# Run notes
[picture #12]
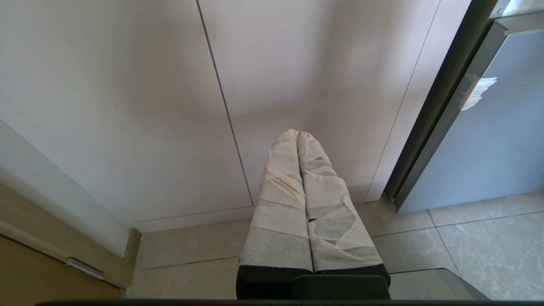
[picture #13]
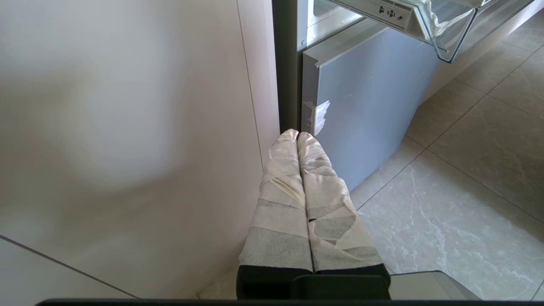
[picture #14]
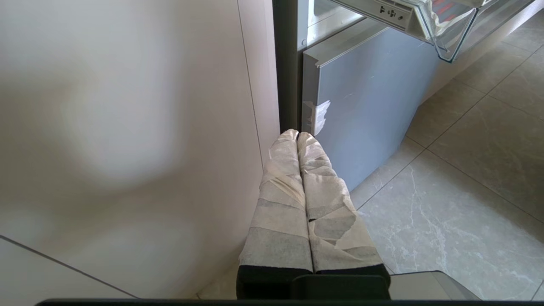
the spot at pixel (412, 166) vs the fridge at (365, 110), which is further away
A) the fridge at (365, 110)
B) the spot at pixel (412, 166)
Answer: B) the spot at pixel (412, 166)
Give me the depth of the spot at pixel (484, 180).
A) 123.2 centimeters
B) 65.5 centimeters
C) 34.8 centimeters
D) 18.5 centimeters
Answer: A) 123.2 centimeters
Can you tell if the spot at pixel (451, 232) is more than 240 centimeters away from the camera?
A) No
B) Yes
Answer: A) No
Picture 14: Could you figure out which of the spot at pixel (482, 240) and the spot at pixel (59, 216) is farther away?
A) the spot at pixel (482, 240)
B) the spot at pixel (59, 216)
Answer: A) the spot at pixel (482, 240)
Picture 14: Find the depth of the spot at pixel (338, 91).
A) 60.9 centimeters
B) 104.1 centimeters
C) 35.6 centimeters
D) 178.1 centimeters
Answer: A) 60.9 centimeters
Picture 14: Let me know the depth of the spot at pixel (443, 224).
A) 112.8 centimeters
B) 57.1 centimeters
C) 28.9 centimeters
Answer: A) 112.8 centimeters
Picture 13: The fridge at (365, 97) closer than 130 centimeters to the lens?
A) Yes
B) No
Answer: A) Yes
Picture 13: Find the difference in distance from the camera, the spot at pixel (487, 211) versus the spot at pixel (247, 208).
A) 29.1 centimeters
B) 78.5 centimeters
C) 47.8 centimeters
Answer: A) 29.1 centimeters
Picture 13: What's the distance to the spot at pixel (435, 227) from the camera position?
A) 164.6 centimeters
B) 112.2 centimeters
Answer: B) 112.2 centimeters
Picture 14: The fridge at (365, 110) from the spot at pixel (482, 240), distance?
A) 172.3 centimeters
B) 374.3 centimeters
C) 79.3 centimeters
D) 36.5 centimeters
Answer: C) 79.3 centimeters
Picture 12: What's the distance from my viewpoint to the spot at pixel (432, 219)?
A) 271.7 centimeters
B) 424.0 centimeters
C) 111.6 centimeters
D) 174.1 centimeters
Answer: C) 111.6 centimeters
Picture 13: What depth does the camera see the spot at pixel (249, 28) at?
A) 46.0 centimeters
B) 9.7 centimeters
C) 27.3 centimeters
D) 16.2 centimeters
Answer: A) 46.0 centimeters
